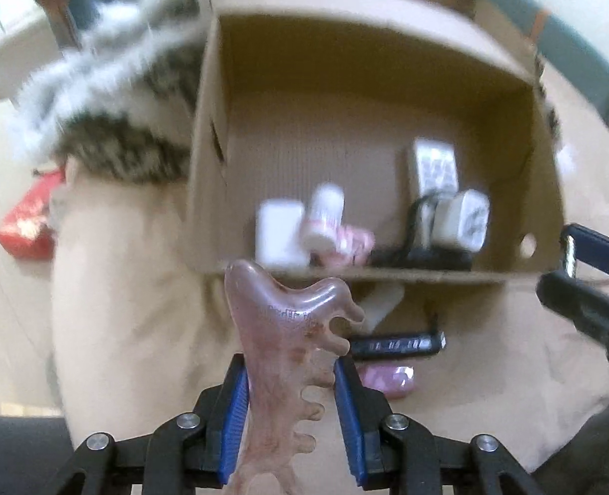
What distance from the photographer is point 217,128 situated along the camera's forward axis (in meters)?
0.201

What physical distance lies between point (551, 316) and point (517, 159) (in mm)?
172

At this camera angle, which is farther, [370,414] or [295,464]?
[295,464]

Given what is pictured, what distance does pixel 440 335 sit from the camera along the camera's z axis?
0.750 ft

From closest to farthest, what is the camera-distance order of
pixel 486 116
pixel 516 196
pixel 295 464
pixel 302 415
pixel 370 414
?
pixel 370 414
pixel 302 415
pixel 295 464
pixel 516 196
pixel 486 116

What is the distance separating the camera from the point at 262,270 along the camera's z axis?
0.357ft

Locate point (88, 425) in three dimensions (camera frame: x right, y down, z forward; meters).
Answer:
(-0.166, 0.132, 0.163)

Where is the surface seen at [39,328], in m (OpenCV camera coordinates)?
(-0.719, 0.197, 0.584)

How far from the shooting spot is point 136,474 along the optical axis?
5.5 centimetres

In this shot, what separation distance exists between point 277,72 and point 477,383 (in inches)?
12.55

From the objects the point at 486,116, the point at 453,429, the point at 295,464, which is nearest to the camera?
the point at 295,464

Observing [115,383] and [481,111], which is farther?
[481,111]

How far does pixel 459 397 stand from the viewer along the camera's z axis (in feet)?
0.683

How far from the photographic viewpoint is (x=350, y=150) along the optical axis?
270mm

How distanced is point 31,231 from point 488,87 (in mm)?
998

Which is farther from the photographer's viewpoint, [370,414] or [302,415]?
[302,415]

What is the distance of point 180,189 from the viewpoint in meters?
0.266

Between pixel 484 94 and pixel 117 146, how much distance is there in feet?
1.155

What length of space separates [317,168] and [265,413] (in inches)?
8.27

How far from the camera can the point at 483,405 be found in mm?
206

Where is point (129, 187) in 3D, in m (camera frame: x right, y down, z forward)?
(-0.169, -0.063, 0.262)

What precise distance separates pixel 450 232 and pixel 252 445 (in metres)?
0.202

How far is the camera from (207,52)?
159mm
